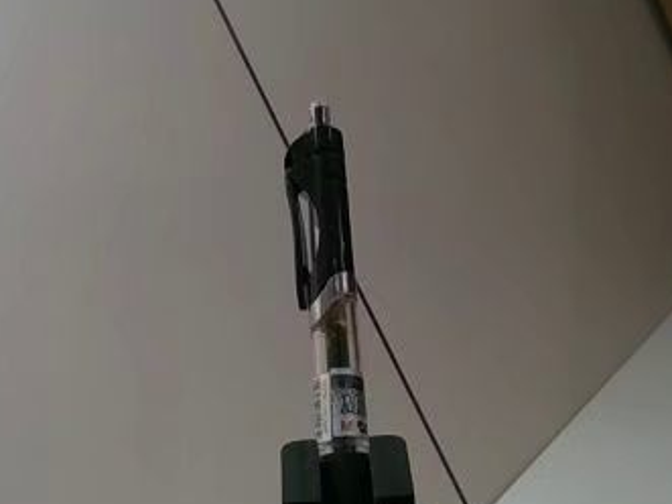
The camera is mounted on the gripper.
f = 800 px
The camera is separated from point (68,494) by 48.0 centimetres.
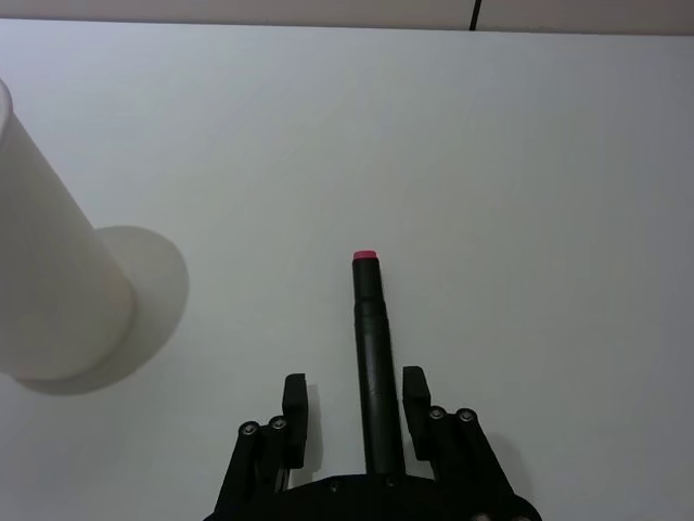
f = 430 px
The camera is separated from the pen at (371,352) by 18.6 centimetres.
